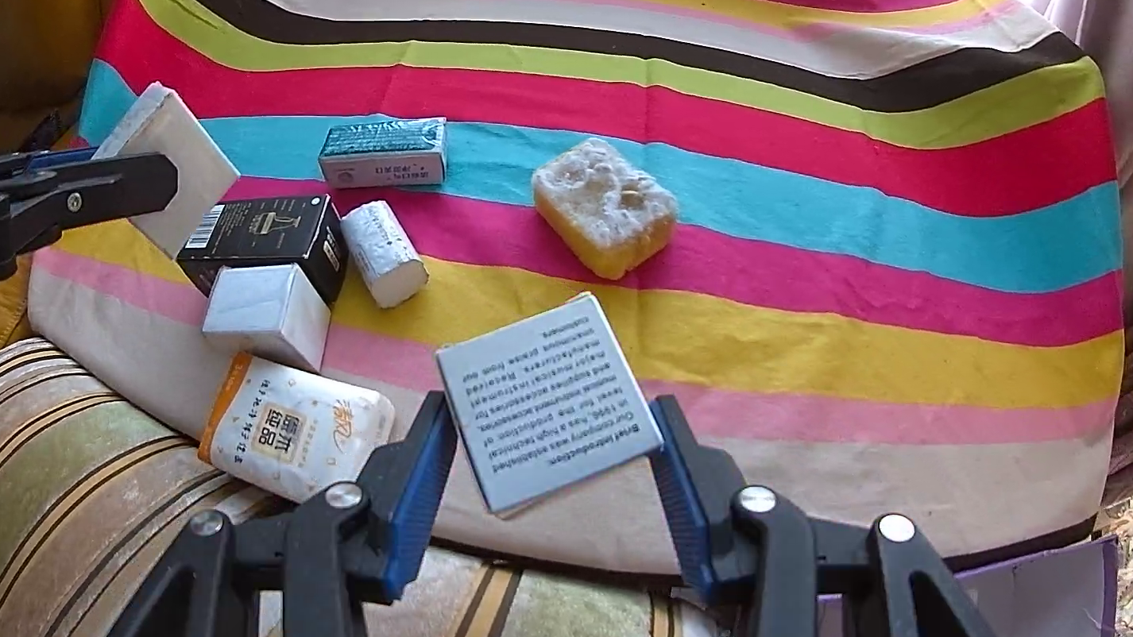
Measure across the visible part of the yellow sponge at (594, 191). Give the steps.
Real size: about 6.5 cm
Edges: (562, 153), (650, 257)
Size in the image = sqrt((650 - 562)^2 + (257 - 153)^2) = 136 px
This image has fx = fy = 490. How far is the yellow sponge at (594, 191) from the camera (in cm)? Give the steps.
Distance = focal length * real size / size in the image = 490 * 6.5 / 136 = 23.4 cm
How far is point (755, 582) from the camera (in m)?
0.058
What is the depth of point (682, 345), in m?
0.209
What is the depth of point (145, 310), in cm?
21.5
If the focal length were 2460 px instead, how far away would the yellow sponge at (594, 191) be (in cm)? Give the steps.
Distance = focal length * real size / size in the image = 2460 * 6.5 / 136 = 117.6 cm
